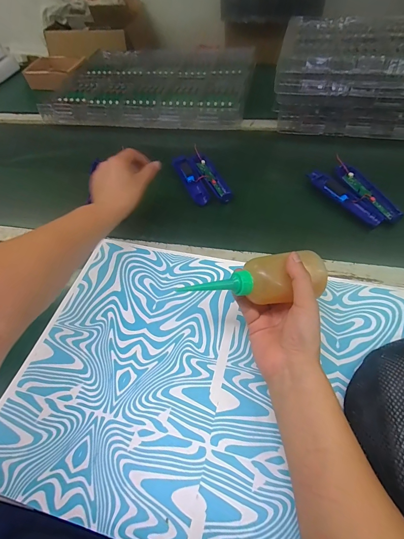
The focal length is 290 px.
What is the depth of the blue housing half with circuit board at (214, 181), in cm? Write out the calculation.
Edges: (195, 155), (228, 202)
Actual size ≈ 12.2 cm
Size in pixels = sqrt((228 - 195)^2 + (202 - 155)^2) = 57 px
Distance = focal length * actual size / size in pixels = 290 * 12.2 / 57 = 62.1 cm
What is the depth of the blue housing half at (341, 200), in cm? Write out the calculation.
Edges: (310, 173), (379, 225)
Actual size ≈ 16.8 cm
Size in pixels = sqrt((379 - 310)^2 + (225 - 173)^2) = 86 px
Distance = focal length * actual size / size in pixels = 290 * 16.8 / 86 = 56.7 cm
